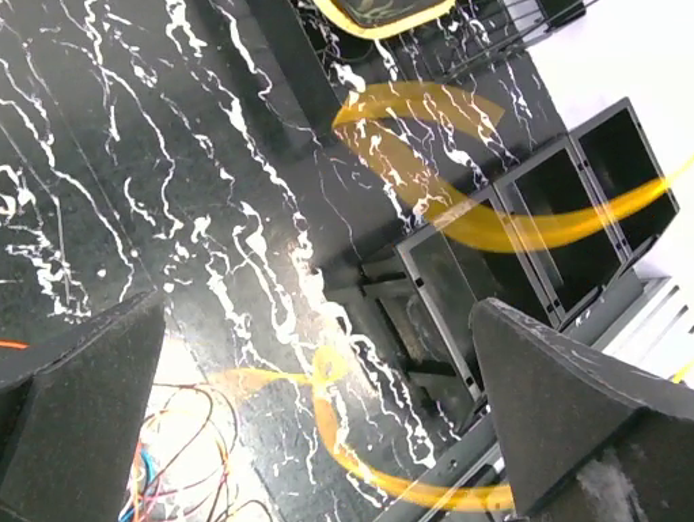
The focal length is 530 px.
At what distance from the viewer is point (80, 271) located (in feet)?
1.212

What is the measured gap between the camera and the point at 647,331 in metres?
0.667

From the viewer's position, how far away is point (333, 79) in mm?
492

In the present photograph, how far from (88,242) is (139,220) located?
0.039 meters

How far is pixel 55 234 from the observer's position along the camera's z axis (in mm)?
364

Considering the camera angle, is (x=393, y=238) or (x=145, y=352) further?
(x=393, y=238)

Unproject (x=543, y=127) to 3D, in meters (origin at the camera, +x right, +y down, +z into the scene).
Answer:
(0.232, -0.158, 0.624)

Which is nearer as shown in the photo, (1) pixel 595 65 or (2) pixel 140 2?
(2) pixel 140 2

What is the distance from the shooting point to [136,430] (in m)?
0.125

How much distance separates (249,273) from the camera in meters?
0.429

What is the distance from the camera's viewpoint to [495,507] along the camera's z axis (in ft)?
1.690

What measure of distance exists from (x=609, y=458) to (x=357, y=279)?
0.394 meters

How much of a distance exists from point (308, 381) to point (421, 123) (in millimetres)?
279

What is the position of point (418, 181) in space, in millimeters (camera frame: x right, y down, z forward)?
(71, -79, 525)

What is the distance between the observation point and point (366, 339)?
18.65 inches

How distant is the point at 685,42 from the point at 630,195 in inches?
6.67

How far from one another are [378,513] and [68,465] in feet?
1.360

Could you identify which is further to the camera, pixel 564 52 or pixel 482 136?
pixel 564 52

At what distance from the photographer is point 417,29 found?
1.811 ft

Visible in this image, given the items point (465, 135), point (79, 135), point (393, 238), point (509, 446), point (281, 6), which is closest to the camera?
point (509, 446)

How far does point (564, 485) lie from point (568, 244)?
518mm

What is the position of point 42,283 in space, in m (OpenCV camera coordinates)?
(-0.210, 0.016, 0.357)

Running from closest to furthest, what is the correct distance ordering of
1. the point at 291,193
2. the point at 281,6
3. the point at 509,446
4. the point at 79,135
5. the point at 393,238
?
the point at 509,446, the point at 79,135, the point at 281,6, the point at 291,193, the point at 393,238
